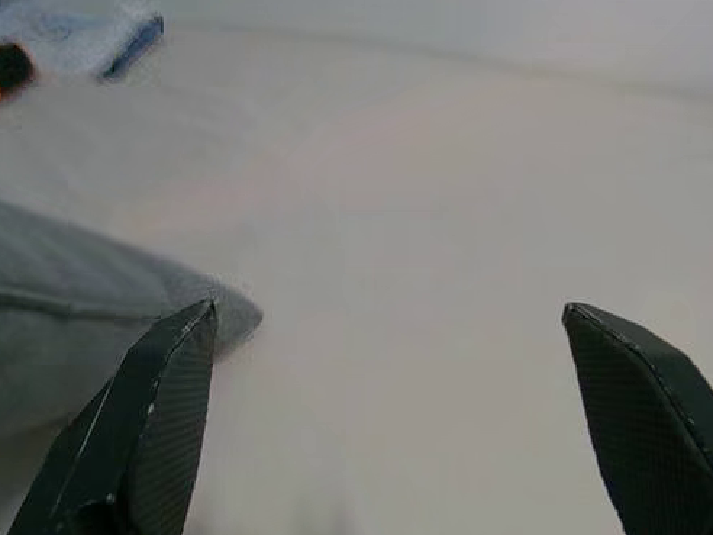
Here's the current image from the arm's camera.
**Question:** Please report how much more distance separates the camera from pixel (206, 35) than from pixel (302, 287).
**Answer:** around 37.5 cm

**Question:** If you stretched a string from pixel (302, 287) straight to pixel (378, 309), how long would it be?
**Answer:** around 7.4 cm

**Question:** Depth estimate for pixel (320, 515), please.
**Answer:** around 39.9 cm

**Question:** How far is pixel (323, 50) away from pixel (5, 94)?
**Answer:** around 46.0 cm

